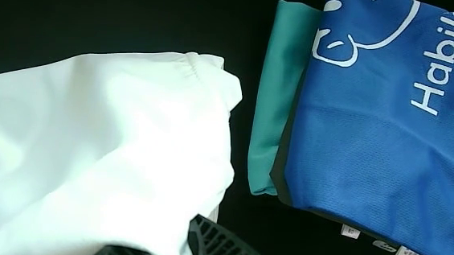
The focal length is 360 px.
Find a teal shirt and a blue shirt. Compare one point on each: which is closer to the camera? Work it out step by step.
Teal shirt: at (274, 93), depth ≈ 25.2 cm
Blue shirt: at (373, 110), depth ≈ 21.0 cm
Comparison: 21.0 < 25.2
Answer: blue shirt
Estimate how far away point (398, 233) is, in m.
0.197
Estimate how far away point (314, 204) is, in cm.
18.6
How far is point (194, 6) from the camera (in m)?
0.282
